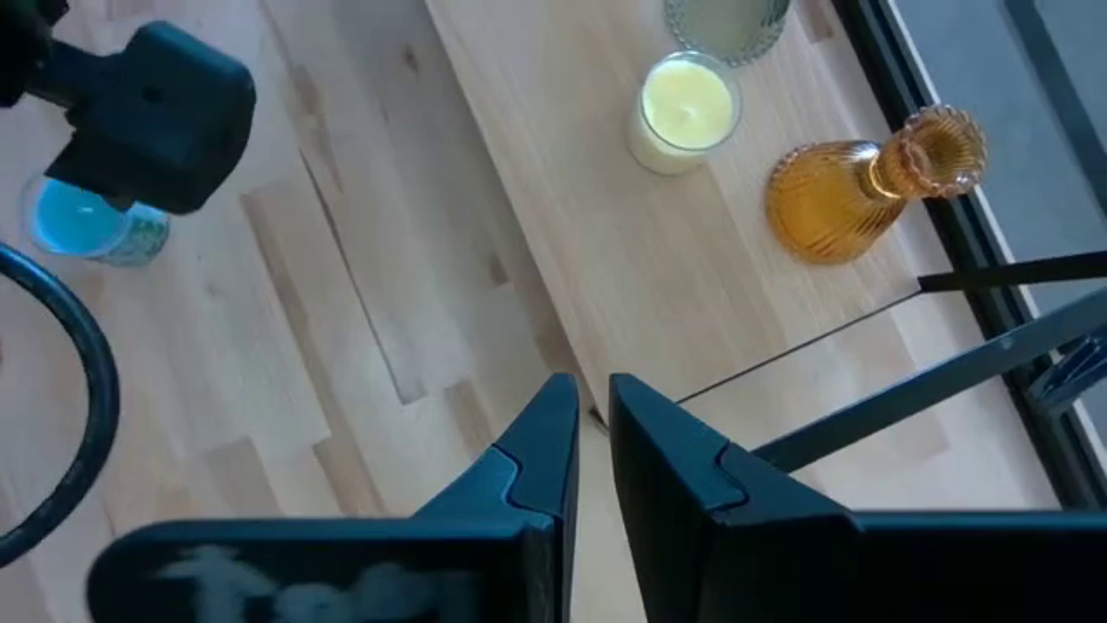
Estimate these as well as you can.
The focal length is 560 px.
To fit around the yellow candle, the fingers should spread 1.8 in.
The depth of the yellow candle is 10.9 in.
